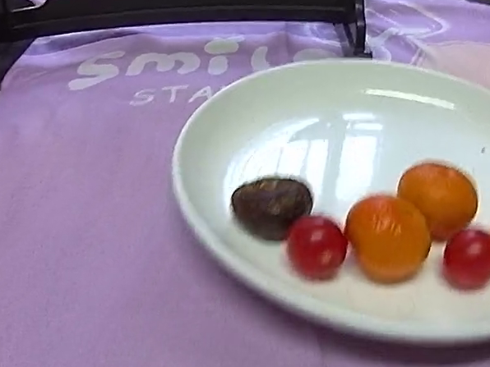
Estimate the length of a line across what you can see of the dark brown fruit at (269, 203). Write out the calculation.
Real size: about 3.8 cm
Opposite edges: (245, 229), (294, 178)
Apparent size = sqrt((294 - 245)^2 + (229 - 178)^2) = 71 px
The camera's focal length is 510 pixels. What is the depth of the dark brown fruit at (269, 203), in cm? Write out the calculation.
Distance from the camera = focal length * real size / apparent size = 510 * 3.8 / 71 = 27.3 cm
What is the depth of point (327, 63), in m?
0.365
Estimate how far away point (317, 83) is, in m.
0.359
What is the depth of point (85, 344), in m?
0.220
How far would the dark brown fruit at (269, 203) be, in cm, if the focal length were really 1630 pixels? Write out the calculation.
Distance from the camera = focal length * real size / apparent size = 1630 * 3.8 / 71 = 87.2 cm
